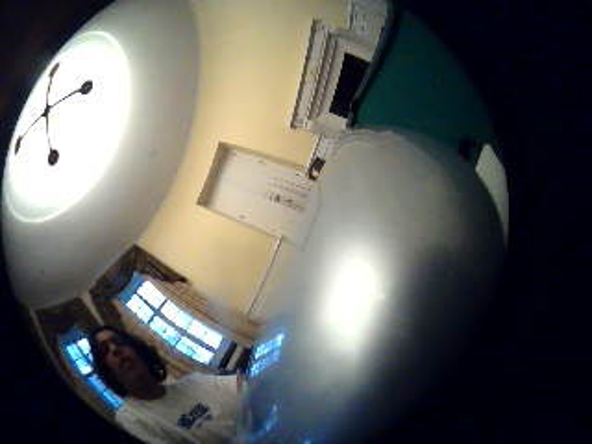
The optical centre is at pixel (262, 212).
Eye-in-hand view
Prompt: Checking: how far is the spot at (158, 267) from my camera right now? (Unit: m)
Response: 2.18

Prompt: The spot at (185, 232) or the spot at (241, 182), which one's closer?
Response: spot at (185, 232)

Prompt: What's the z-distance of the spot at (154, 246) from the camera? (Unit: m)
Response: 2.57

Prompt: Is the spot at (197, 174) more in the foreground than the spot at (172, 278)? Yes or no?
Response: No.

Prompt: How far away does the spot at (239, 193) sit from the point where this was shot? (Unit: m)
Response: 3.15

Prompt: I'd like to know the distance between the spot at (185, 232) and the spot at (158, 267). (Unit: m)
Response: 0.90

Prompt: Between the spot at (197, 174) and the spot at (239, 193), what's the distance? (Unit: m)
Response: 1.08

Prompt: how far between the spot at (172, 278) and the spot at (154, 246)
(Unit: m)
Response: 0.98

